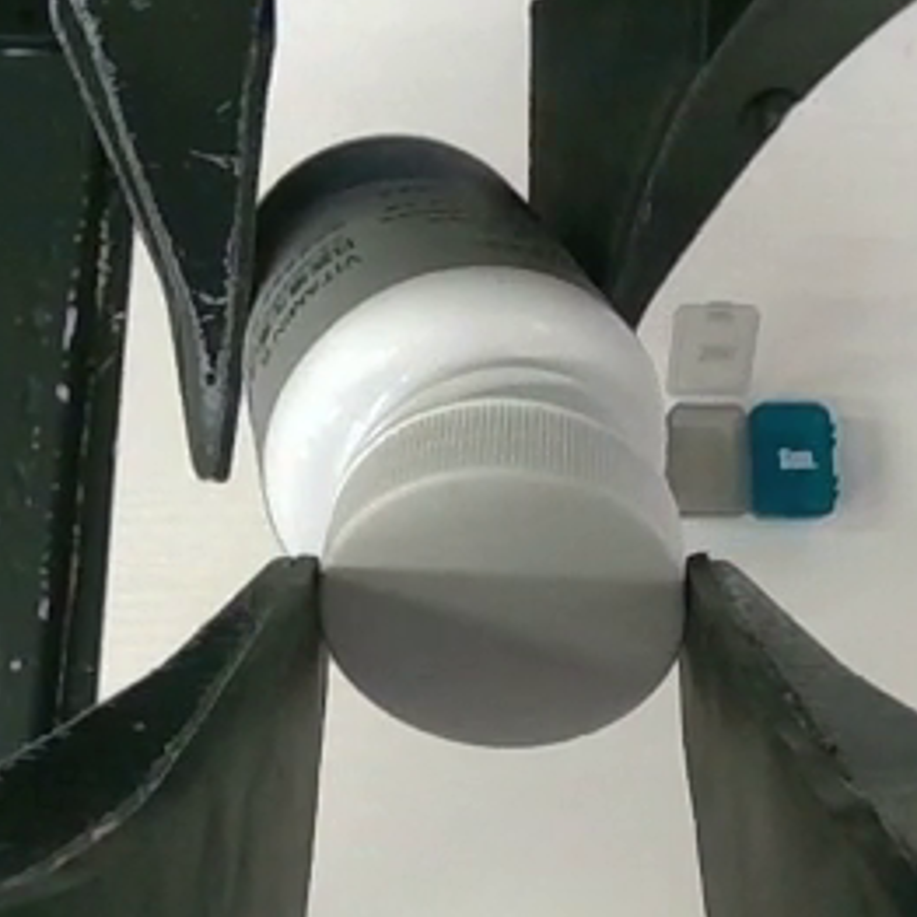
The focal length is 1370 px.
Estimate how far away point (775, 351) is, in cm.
49.8
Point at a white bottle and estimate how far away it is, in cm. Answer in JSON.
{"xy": [456, 407], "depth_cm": 14.6}
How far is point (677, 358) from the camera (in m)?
0.461
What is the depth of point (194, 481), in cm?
48.4
